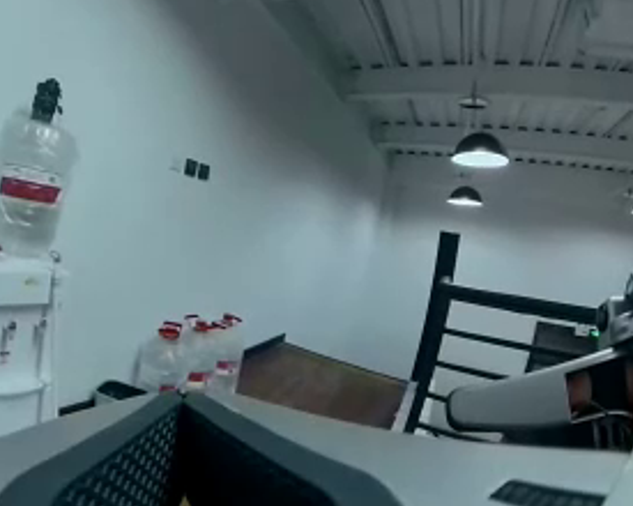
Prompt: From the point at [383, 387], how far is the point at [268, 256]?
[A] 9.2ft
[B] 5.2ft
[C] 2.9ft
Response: B

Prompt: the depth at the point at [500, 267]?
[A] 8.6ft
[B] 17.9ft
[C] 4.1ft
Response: B

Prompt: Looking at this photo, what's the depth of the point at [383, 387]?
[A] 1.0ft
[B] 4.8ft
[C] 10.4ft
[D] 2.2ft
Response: C

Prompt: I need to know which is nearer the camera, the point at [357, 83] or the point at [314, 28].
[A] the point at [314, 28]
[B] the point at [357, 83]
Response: A

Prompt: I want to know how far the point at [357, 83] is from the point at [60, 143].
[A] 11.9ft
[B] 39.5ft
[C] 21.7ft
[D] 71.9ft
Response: A

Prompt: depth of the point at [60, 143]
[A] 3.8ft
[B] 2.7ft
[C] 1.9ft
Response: B

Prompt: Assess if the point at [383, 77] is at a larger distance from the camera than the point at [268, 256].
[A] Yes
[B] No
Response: A

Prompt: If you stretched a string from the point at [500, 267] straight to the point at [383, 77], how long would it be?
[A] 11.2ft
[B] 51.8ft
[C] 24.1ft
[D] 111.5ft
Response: A

